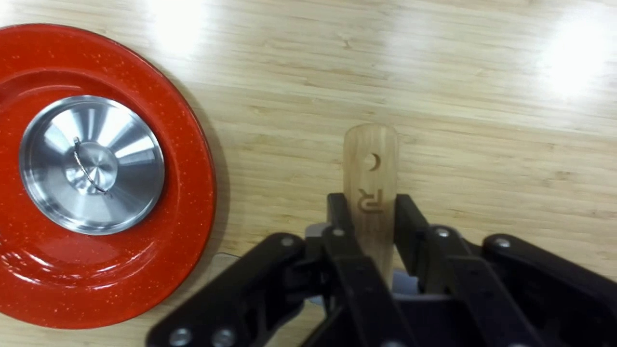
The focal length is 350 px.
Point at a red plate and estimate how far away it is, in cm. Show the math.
Position in the image: (82, 281)
Endpoints: (107, 38), (107, 324)
Apparent size = 324 - 38 = 286 px
Real size ≈ 23.9 cm
Distance = focal length * real size / apparent size = 350 * 23.9 / 286 = 29.2 cm
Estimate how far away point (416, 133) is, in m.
0.316
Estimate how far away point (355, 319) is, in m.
0.077
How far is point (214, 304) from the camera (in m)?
0.089
